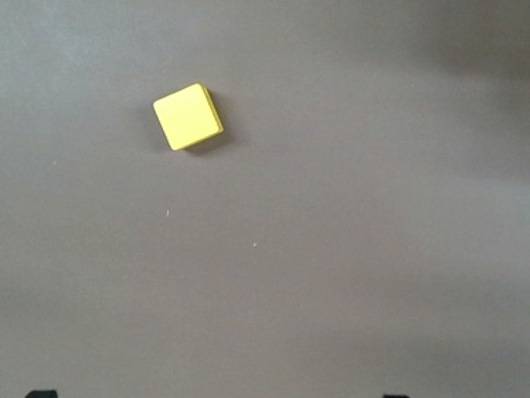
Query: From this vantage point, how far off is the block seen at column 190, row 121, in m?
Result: Approx. 0.517 m
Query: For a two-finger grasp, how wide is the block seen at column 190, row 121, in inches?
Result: Approx. 2.0 in
